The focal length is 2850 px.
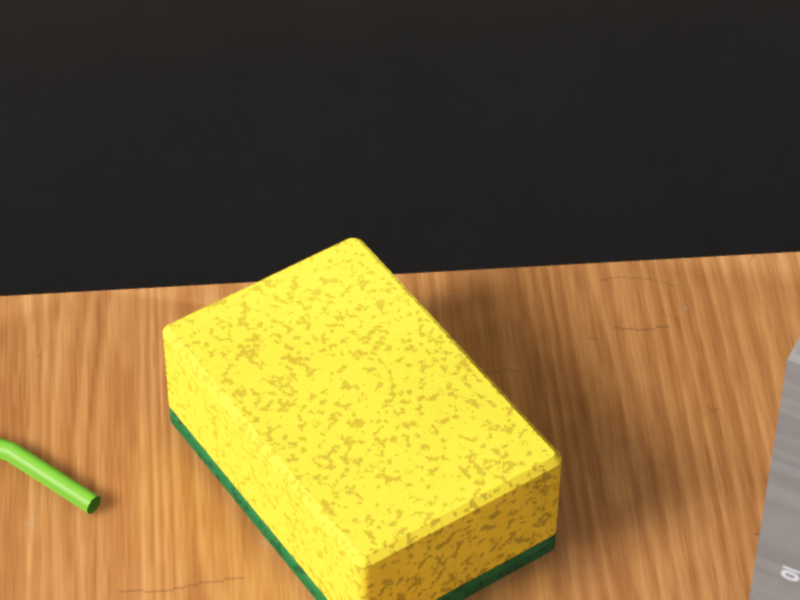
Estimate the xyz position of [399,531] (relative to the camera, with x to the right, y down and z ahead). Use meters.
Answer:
(0.000, 0.061, 0.749)

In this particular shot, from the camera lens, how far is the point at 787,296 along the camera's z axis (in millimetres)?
863

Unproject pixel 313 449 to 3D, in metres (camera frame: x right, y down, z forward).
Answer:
(-0.023, 0.040, 0.768)

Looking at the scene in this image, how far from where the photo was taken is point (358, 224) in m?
0.976

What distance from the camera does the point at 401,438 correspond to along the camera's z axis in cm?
77.1

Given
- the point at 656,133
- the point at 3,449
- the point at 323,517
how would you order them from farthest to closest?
the point at 656,133 → the point at 3,449 → the point at 323,517

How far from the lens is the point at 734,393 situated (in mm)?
836

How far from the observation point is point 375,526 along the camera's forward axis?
750 mm

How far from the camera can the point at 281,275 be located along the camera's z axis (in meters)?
0.812

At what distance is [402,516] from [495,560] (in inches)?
1.58

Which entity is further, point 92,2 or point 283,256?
point 283,256

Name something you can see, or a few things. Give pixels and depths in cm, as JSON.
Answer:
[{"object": "sponge", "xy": [361, 434], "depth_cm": 77.2}]

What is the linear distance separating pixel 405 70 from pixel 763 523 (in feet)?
1.502

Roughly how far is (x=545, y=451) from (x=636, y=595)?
2.02 inches

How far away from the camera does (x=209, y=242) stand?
977 mm

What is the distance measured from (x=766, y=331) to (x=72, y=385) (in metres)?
0.207

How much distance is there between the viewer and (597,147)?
3.145 ft

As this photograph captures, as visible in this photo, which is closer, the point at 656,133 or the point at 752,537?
the point at 752,537
